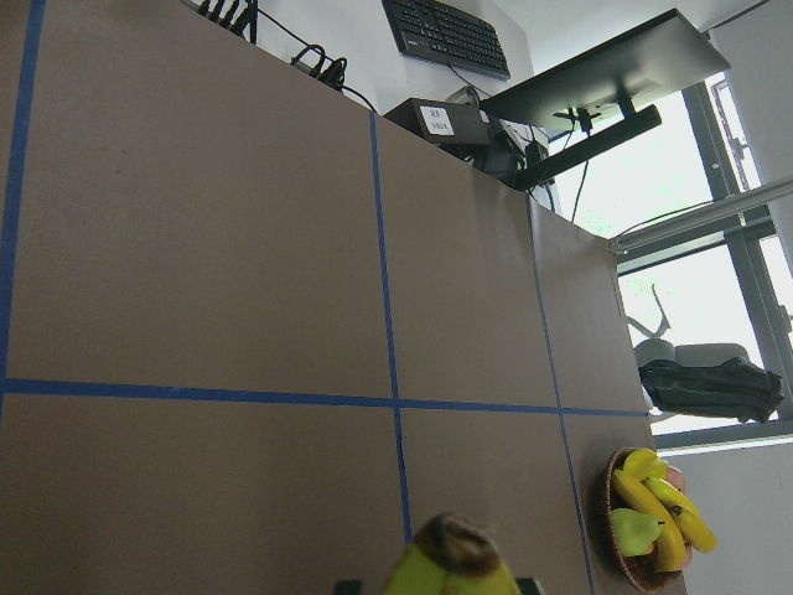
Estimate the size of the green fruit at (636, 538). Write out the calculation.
Real size ~ 6.2 cm
Edge pixels: (636, 512), (636, 554)
Size in pixels = 554 - 512 = 42 px
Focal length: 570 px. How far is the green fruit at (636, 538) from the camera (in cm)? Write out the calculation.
Depth = focal length * real size / size in pixels = 570 * 6.2 / 42 = 84.1 cm
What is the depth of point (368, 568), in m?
0.565
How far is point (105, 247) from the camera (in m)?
0.458
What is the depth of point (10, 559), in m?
0.358
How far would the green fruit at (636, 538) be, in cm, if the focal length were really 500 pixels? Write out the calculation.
Depth = focal length * real size / size in pixels = 500 * 6.2 / 42 = 73.8 cm
